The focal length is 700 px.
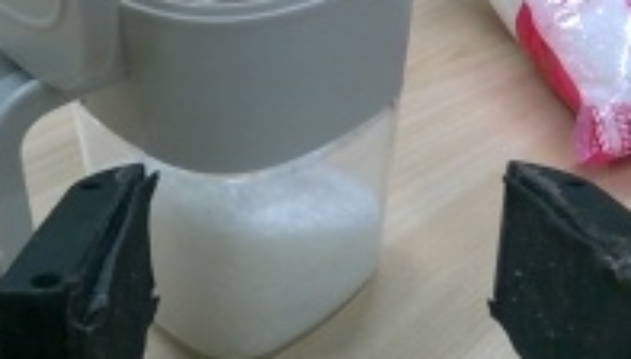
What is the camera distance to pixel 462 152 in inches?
10.67

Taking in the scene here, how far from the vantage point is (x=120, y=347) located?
79mm

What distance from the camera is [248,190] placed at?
0.150m

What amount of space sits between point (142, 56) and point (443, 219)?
13.8cm

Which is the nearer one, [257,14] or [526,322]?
[526,322]

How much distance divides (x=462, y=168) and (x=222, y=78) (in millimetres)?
152

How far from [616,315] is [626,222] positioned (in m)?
0.014

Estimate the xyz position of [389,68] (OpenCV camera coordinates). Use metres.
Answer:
(0.016, -0.025, 0.157)

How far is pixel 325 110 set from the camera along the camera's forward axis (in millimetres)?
145

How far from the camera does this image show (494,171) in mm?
262

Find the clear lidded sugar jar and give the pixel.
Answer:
[261,116]

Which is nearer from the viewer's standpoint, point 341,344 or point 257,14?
point 257,14

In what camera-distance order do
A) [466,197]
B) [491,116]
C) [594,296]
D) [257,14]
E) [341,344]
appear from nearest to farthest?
[594,296] < [257,14] < [341,344] < [466,197] < [491,116]

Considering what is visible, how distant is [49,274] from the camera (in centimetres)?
7.1

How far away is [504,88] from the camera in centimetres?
31.4

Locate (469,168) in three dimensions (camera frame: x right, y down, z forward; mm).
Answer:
(57, -4, 264)

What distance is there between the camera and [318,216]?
16.7 centimetres

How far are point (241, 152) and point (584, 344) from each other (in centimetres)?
7.9
